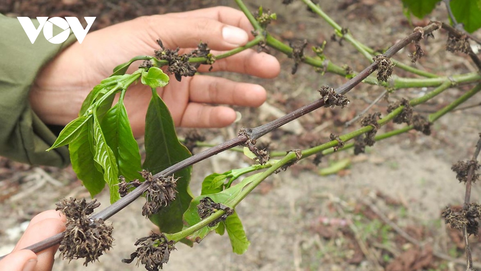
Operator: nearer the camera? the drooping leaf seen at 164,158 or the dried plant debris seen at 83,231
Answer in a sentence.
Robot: The dried plant debris is the nearer one.
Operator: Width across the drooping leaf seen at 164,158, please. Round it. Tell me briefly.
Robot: roughly 0.04 m
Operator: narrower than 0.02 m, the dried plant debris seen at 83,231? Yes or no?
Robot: no
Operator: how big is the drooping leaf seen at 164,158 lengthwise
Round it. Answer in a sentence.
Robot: It's 0.12 m long.
